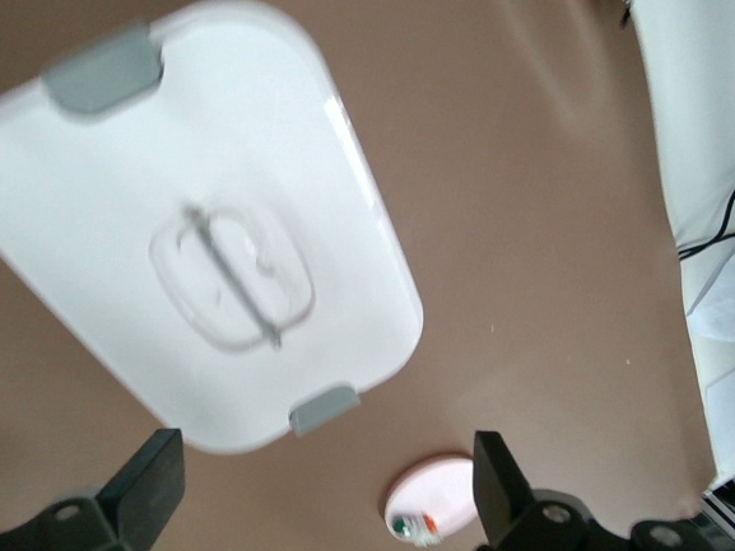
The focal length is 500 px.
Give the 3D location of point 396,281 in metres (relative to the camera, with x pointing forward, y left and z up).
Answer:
(0.394, -0.023, -0.005)

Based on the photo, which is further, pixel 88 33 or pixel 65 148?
pixel 88 33

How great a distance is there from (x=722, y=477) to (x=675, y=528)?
1.291 meters

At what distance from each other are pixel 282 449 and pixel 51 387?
0.288 metres

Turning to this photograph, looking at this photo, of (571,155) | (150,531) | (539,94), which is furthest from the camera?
(571,155)

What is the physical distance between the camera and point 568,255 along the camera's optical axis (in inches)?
25.59

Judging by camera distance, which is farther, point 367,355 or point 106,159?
point 367,355

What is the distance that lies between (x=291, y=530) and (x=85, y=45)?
680 mm

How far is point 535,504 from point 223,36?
28.0cm

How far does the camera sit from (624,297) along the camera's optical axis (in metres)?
0.723

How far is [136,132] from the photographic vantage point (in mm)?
290

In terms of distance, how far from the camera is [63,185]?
0.960 feet

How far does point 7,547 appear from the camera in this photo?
3.91 inches

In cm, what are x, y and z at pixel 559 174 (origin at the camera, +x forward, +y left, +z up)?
(58.7, -22.8, 11.9)

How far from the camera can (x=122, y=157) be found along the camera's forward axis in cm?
29.5

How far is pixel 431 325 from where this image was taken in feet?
2.085

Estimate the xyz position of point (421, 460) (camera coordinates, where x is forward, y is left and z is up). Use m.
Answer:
(0.755, -0.082, -0.282)

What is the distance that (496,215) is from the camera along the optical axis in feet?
1.924

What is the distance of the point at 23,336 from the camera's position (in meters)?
0.484

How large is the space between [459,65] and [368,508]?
647 millimetres

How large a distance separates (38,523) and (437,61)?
0.480m

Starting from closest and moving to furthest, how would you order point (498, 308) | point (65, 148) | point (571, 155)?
point (65, 148), point (571, 155), point (498, 308)

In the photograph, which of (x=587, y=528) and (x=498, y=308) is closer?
(x=587, y=528)
